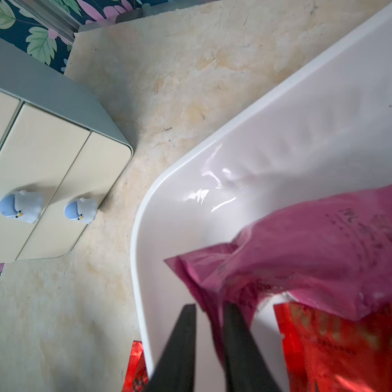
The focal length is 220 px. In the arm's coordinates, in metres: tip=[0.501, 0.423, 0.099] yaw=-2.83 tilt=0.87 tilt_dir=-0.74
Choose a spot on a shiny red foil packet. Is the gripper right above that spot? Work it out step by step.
Shiny red foil packet: at (372, 346)
Spot straight below the gripper: (255, 293)
Gap right in the picture: about 0.062 m
Gap up in the picture: about -0.012 m
Picture right, in the arm's axes = (cos(yaw), sin(yaw)) = (cos(-2.83), sin(-2.83)) = (-0.952, -0.307)
Picture up, in the arm's axes = (-sin(yaw), cos(yaw)) = (0.307, -0.952)
Move = gap right * picture right + gap up * picture up = 0.062 * (-0.952, -0.307) + (-0.012) * (0.307, -0.952) = (-0.063, -0.008) m
New position = tip + move = (0.501, 0.423) + (-0.063, -0.008) = (0.438, 0.415) m
Length of the move = sqrt((-0.063)^2 + (-0.008)^2) = 0.064 m
Lined up (within 0.02 m)? 0.064 >= 0.02, so no
